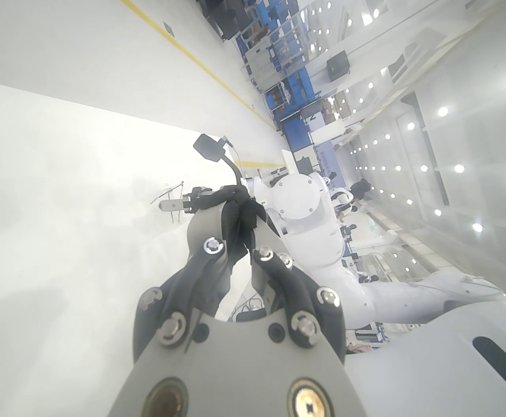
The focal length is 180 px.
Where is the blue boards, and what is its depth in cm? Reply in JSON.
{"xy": [294, 129], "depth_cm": 537.3}
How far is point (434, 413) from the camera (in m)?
0.231
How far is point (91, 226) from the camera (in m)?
0.295
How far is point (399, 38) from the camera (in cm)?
392.4
